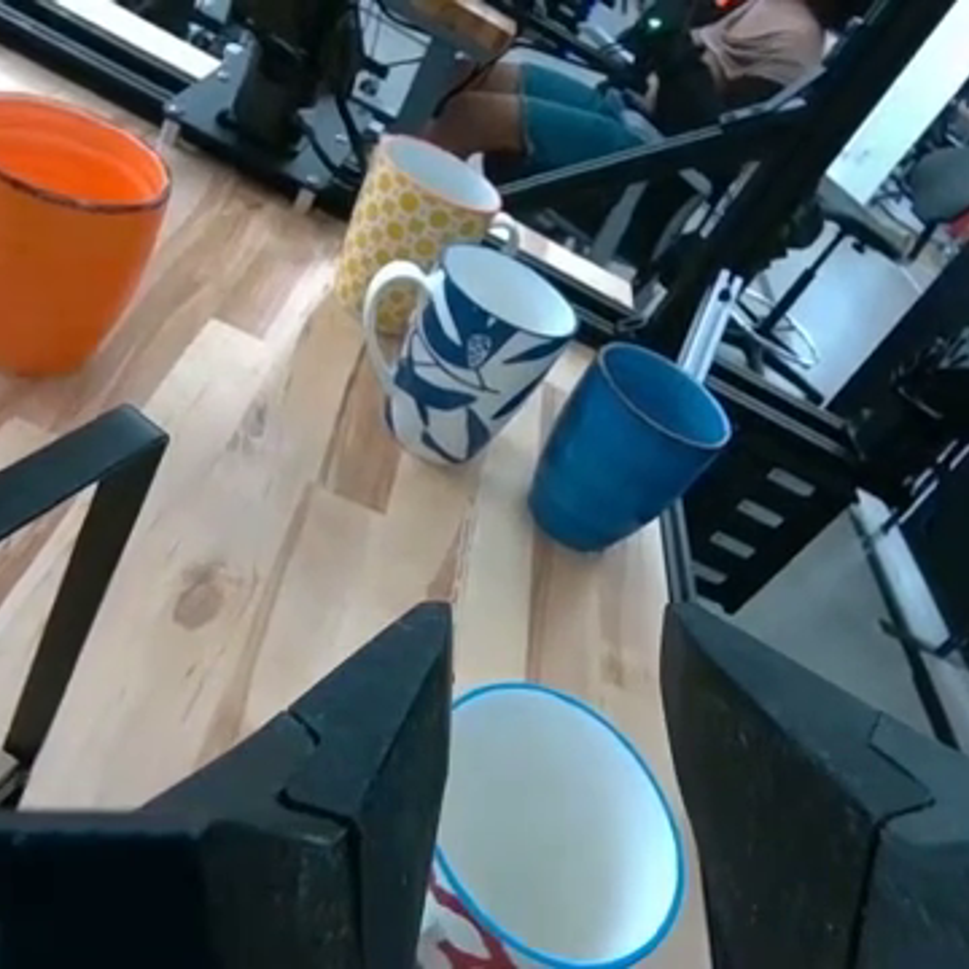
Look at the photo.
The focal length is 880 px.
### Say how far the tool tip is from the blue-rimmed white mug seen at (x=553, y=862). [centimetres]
14.9 centimetres

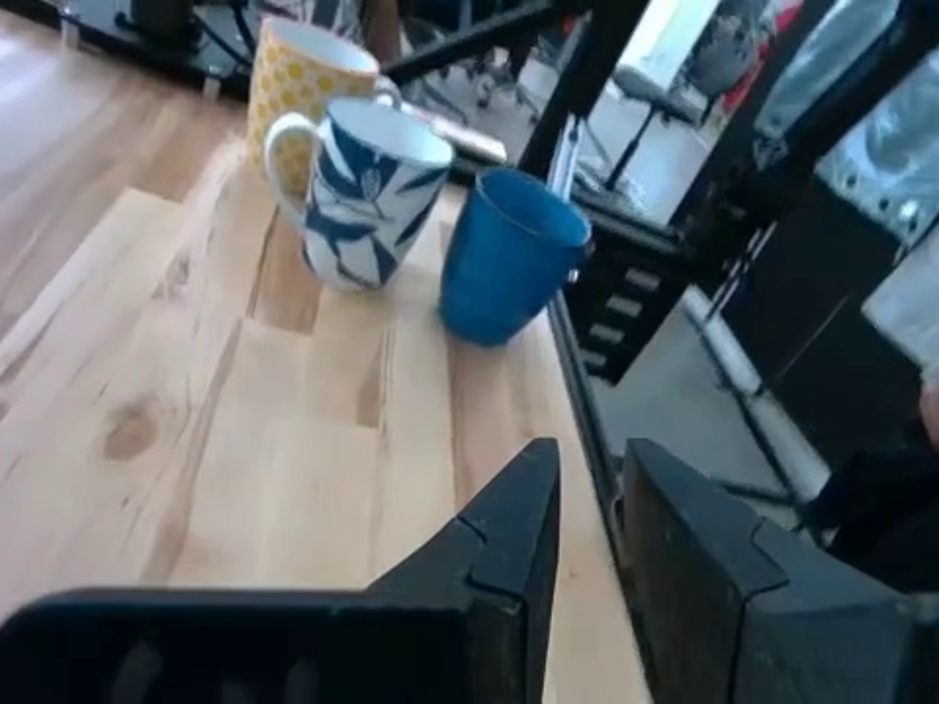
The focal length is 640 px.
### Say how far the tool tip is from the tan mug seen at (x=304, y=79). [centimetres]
43.9 centimetres

